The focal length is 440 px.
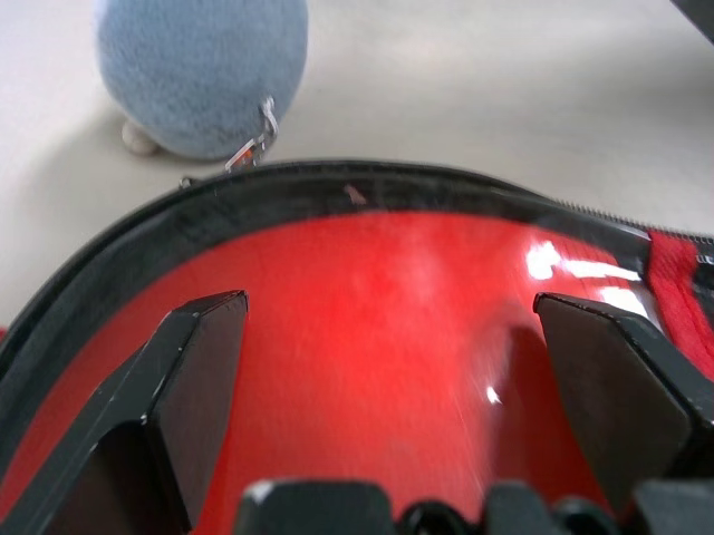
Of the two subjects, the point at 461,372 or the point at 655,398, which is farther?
the point at 461,372

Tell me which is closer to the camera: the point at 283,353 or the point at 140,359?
the point at 140,359

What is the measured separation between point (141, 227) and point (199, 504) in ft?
0.253

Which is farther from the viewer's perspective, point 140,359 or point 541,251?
point 541,251

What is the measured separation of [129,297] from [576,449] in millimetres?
108

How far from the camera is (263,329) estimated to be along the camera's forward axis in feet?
0.353

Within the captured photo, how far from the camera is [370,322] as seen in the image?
11.0 centimetres

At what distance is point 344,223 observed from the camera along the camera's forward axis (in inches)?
5.03

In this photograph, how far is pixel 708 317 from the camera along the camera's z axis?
0.358 ft

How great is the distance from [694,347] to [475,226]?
0.198ft

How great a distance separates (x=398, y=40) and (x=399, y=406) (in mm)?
218

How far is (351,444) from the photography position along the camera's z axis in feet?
0.300

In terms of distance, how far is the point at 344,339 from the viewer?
0.107 metres

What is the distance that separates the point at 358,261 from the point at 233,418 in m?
0.051

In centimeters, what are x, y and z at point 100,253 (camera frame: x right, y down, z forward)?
(-6.6, -0.4, 11.3)

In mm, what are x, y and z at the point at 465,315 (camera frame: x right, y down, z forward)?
(27, 12, 111)

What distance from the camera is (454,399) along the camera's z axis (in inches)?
3.84

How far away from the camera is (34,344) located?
0.095 metres

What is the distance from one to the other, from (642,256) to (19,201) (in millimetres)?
207

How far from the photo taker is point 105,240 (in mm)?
116

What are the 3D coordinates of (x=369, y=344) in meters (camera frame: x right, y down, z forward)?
(0.003, 0.018, 0.106)
